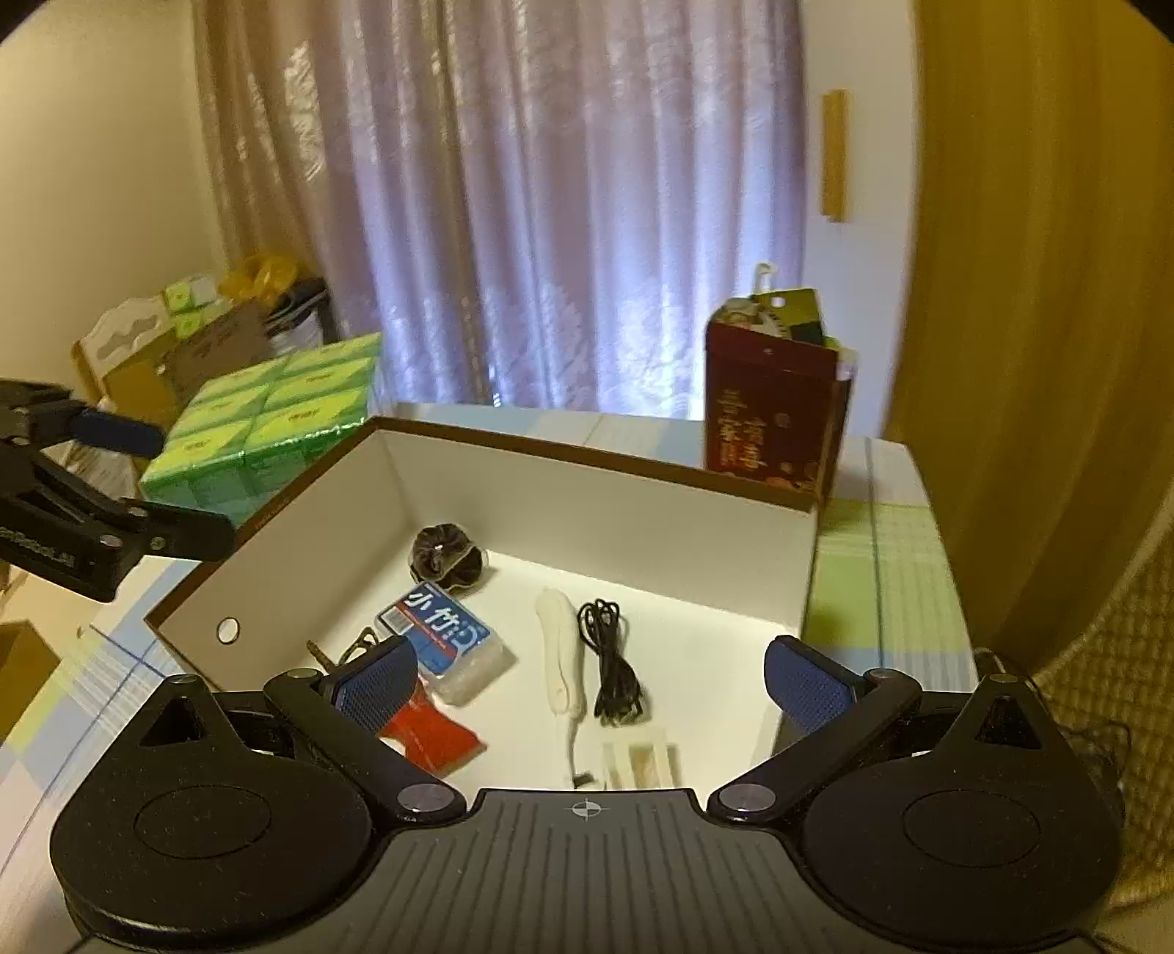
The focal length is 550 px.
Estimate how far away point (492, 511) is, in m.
0.42
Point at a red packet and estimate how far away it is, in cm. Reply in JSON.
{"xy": [428, 735], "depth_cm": 29.5}
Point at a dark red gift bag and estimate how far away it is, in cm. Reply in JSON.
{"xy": [773, 410], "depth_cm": 38.3}
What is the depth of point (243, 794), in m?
0.05
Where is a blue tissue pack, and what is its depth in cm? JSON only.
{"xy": [445, 641], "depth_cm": 34.3}
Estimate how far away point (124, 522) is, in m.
0.13
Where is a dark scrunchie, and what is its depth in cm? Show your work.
Pixel: (445, 553)
Edge pixels: (412, 544), (484, 572)
Apparent span = sqrt((484 - 412)^2 + (572 - 544)^2) = 77 px
True span ≈ 6.1 cm
Depth = focal length * true span / apparent span = 550 * 6.1 / 77 = 43.6 cm
